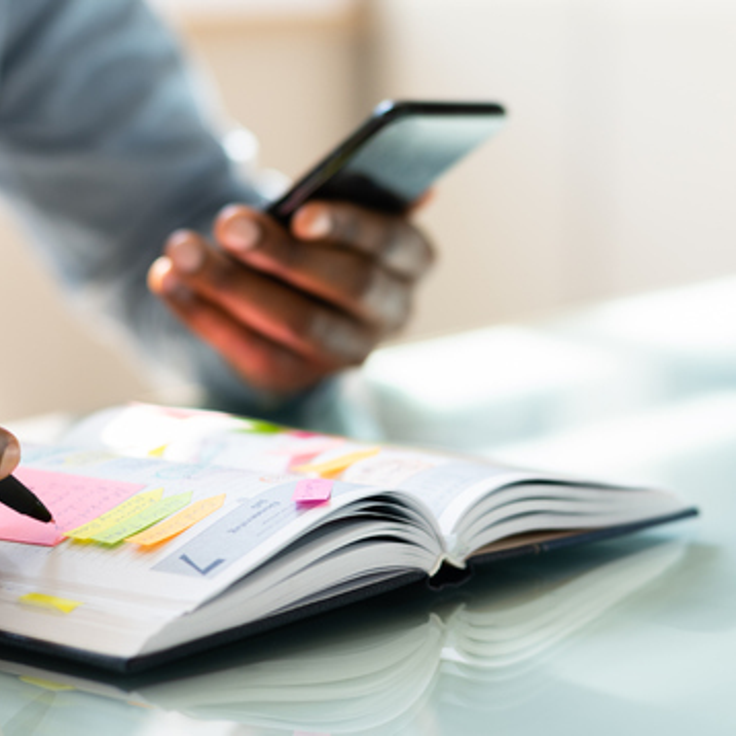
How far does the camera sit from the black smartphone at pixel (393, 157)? The depth is 1.120 metres.
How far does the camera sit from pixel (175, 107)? The depth is 1.475 metres.
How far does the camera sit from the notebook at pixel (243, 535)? The depth is 0.809 metres.
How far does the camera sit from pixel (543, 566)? The depth is 0.909 metres.
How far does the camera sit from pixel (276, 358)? The depth is 1.215 metres.
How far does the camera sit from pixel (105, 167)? The depth is 1.472 metres.
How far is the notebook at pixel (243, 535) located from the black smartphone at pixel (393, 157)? Around 0.347 metres.
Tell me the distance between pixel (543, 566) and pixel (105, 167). Roughly 0.644 metres.
